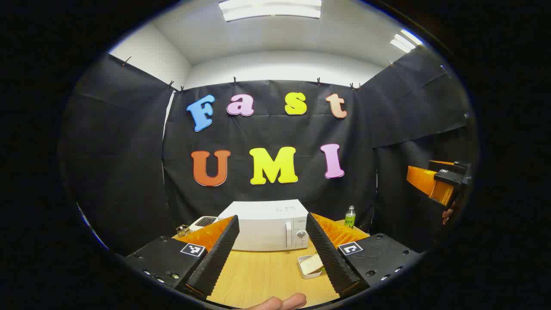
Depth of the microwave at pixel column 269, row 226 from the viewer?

about 0.485 m

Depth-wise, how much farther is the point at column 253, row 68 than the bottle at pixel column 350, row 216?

about 0.937 m

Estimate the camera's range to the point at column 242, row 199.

about 0.896 m

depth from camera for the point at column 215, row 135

about 0.937 m

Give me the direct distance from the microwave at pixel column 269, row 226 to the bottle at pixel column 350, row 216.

about 0.425 m

